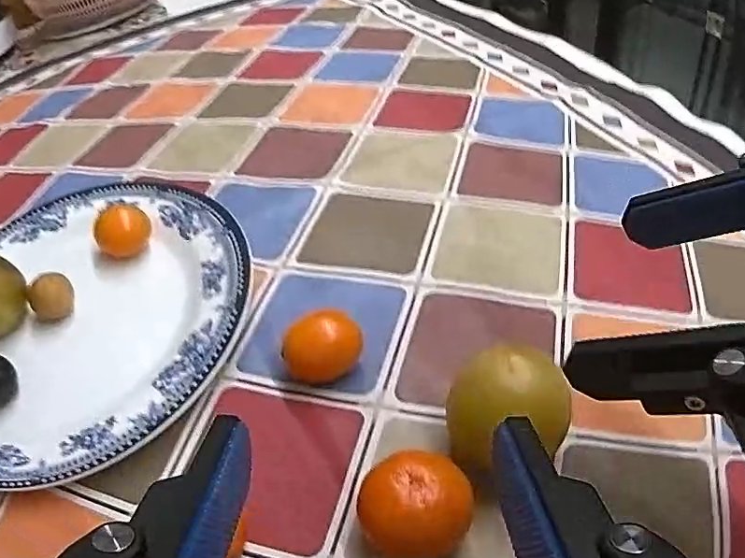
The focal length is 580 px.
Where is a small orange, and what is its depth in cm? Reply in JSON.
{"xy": [416, 503], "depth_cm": 17.7}
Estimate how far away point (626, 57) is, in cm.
138.8
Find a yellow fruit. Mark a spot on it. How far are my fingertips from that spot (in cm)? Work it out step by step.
Where the fingertips would meet: at (370, 433), depth ≈ 13.1 cm
Yellow fruit: at (509, 380), depth ≈ 19.5 cm
Ahead = object depth - fingertip depth = 19.5 - 13.1 = 6.4 cm
Right of the fingertips ≈ 4.9 cm
Down from the fingertips ≈ -0.1 cm
Straight-line distance = √(ahead² + right² + down²) = √(6.4² + 4.9² + (-0.1)²) = 8.1 cm
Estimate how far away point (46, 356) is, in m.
0.267
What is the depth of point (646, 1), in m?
1.239
